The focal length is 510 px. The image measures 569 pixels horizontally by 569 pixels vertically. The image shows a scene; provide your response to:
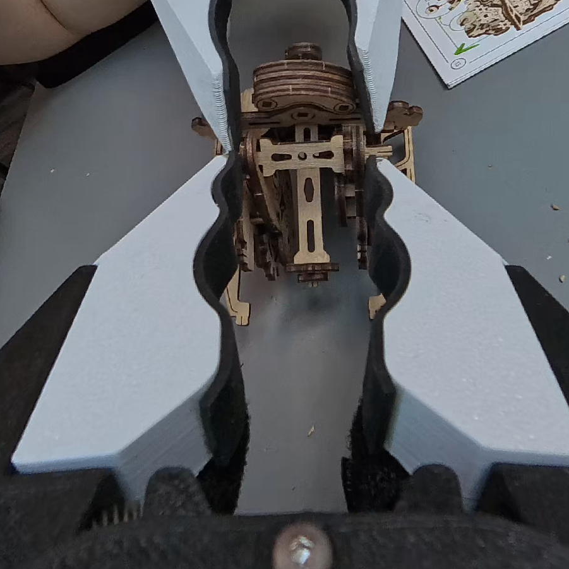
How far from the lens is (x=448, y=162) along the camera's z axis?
0.596ft

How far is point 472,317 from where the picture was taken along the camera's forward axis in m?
0.082

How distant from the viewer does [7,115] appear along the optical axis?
2595mm

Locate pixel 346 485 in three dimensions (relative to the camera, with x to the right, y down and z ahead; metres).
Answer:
(0.019, 0.054, 0.156)

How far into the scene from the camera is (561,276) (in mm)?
145

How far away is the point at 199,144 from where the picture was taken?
275mm

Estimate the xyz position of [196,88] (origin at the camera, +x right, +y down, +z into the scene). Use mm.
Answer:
(-26, -61, 147)

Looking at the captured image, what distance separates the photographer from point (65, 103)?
404mm

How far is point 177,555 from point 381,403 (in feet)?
0.108

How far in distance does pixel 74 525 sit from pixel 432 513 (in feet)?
0.130

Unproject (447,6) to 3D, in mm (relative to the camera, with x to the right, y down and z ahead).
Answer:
(77, -132, 215)

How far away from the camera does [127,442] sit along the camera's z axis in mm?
70

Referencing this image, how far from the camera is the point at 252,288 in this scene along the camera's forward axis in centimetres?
20.8

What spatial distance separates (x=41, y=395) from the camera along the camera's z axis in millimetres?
76
